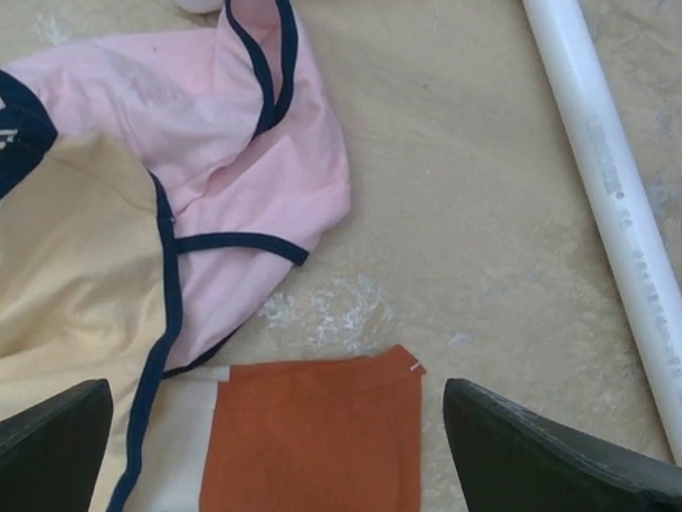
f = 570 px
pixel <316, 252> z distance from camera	0.291 metres
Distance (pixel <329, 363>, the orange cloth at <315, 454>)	0.042 metres
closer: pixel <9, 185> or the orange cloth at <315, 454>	pixel <9, 185>
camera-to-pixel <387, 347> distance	0.287 metres
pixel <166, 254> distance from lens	0.265 metres
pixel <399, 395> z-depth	0.265 metres
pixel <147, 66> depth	0.293 metres
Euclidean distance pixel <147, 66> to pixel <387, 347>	0.195 metres
